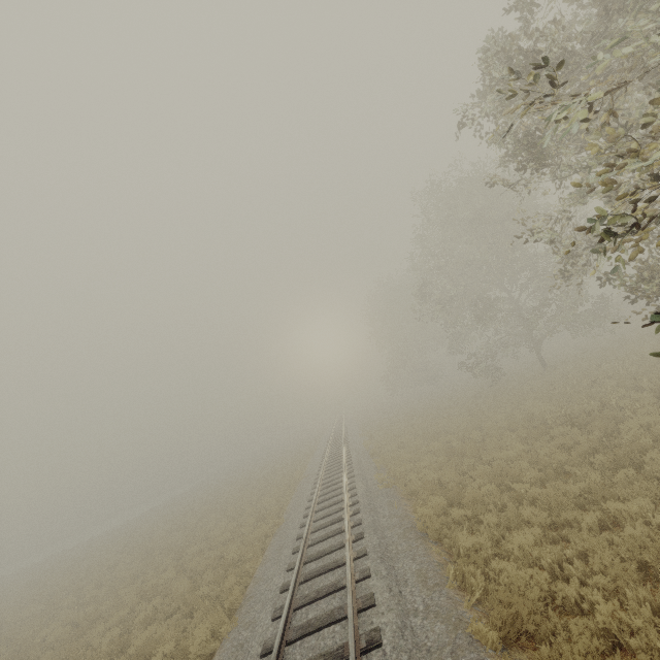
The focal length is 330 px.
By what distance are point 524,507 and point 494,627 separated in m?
4.18

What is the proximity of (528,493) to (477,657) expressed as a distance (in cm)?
537

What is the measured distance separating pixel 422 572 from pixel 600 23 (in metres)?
12.6

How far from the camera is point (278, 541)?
12.9 meters

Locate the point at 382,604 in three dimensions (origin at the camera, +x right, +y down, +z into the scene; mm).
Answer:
(1045, 5514, 6621)

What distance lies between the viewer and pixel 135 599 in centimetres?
1304

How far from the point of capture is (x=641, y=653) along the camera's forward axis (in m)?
4.09

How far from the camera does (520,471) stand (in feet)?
33.9

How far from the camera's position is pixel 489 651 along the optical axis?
16.5ft

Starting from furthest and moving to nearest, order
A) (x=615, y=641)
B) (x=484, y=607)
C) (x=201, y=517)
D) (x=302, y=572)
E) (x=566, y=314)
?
(x=201, y=517), (x=566, y=314), (x=302, y=572), (x=484, y=607), (x=615, y=641)

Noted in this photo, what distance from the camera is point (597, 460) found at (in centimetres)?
919

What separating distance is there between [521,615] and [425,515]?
427cm

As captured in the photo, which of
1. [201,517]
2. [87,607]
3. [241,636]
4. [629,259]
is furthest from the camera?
[201,517]

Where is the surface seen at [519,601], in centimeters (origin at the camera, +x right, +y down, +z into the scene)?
(304, 437, 530)

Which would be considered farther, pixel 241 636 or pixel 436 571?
pixel 241 636

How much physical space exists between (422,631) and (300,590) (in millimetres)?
3839

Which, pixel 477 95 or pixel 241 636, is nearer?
pixel 241 636

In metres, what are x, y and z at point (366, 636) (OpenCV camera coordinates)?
(0.65, 5.46, 5.88)

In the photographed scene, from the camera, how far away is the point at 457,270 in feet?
94.3

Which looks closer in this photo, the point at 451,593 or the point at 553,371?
the point at 451,593

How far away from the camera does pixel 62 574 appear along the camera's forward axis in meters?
26.0

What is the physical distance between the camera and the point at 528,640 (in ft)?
17.6
